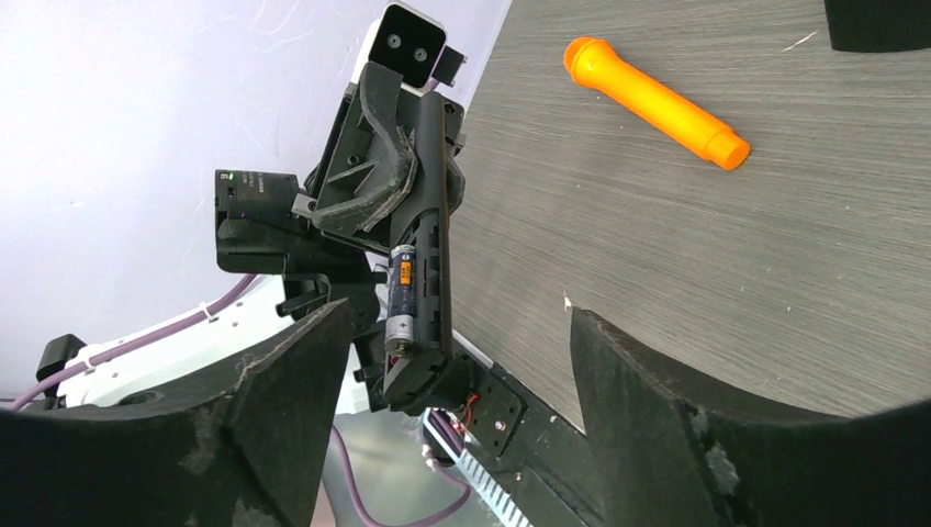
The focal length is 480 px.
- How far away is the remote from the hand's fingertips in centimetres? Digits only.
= 4.0
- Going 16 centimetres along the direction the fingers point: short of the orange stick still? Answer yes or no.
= Yes.
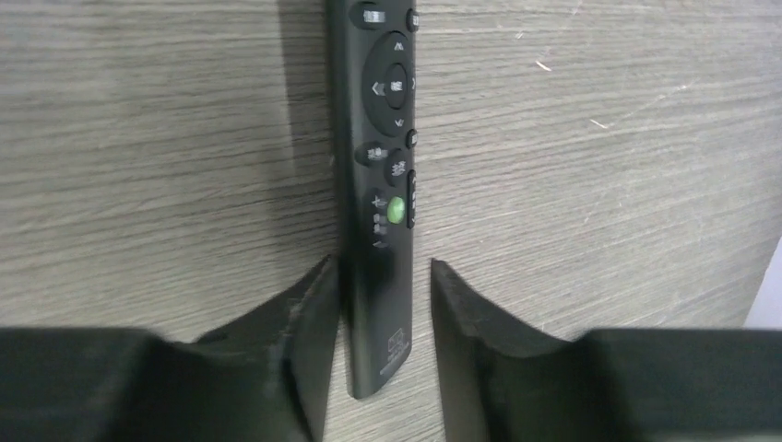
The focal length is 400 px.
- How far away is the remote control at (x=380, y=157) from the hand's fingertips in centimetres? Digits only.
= 4.6
